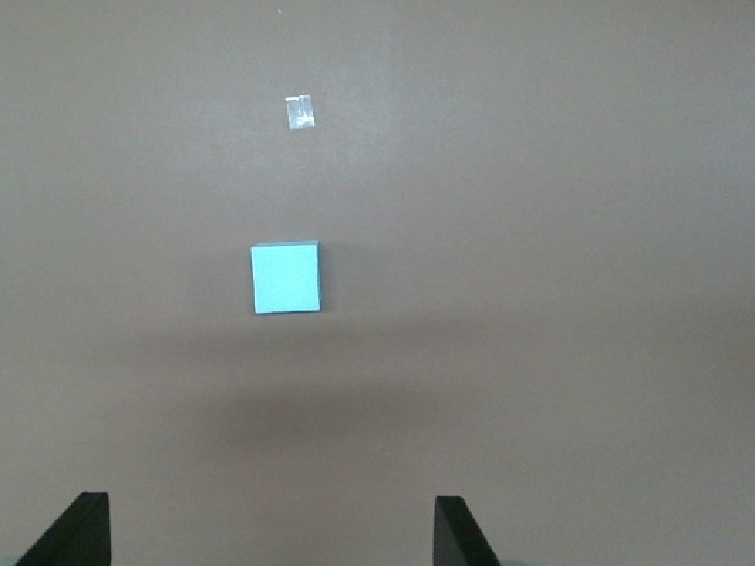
Input: Approach-axis distance from fingertips to the sky-blue block seen at (283, 266), please. In cm, please.
Output: 33.4 cm.
Input: Vertical misalignment, gripper frame, to the sky-blue block seen at (283, 266): how much and which way in cm?
Output: Up by 6.1 cm.
